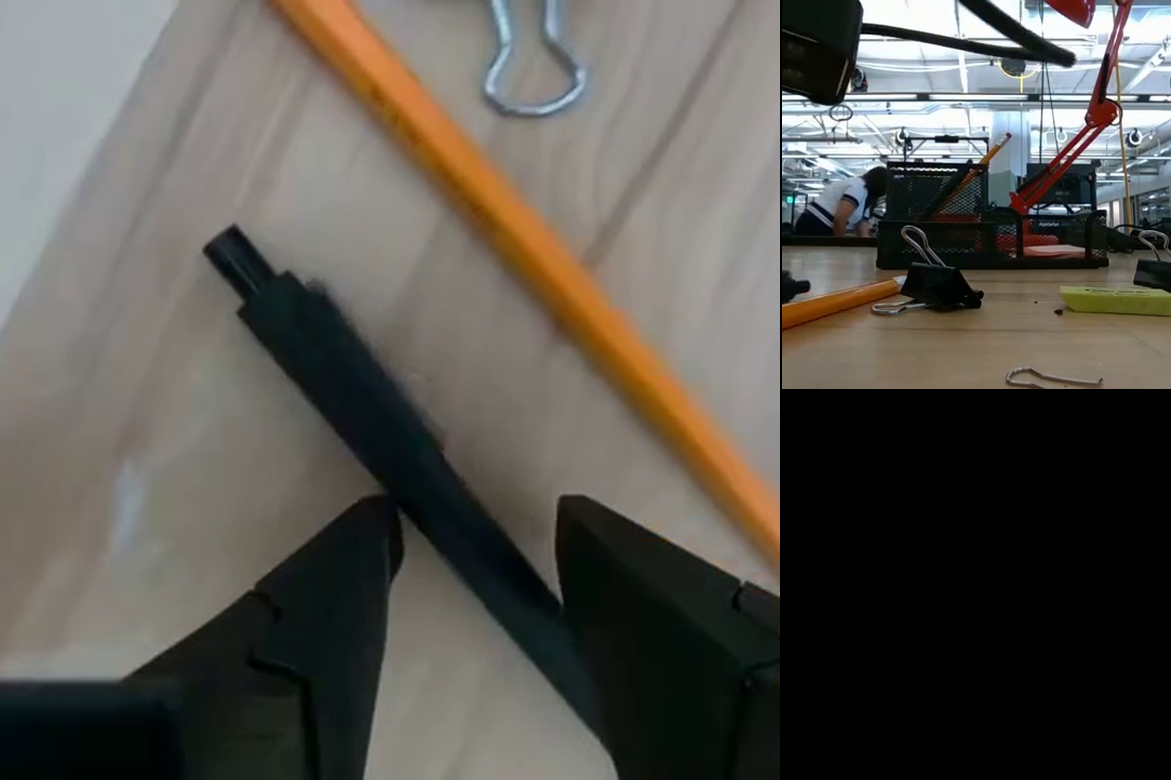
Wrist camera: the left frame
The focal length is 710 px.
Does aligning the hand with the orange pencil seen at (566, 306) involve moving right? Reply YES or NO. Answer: YES
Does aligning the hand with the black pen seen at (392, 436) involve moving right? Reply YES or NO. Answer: NO
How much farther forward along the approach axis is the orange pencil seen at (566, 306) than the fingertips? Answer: 6 millimeters
